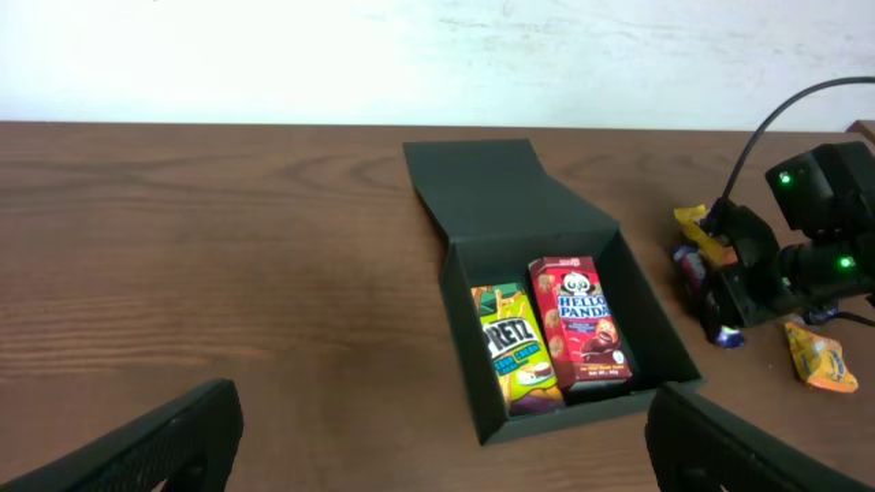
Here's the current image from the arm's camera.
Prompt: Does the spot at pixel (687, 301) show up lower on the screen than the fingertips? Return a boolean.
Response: False

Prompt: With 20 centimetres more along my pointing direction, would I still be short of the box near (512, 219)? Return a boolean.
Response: True

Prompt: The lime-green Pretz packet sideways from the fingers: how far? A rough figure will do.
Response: 7 centimetres right

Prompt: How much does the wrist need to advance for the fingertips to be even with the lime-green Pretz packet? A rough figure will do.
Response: 29 centimetres

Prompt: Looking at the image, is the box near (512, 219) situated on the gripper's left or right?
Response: Right

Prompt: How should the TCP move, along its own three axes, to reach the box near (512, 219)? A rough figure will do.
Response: 8 centimetres right / 12 centimetres down / 39 centimetres forward

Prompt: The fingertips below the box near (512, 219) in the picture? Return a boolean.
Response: True

